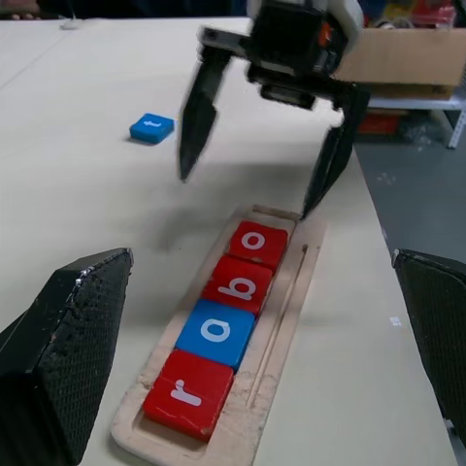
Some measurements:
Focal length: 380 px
Prompt: Does the blue block located at column 216, row 332 measure over 0.5in across?
Response: yes

Prompt: Image-space vertical direction needed to move the blue block located at column 216, row 332 onto the wooden tray located at column 235, row 439: up or down?
Response: down

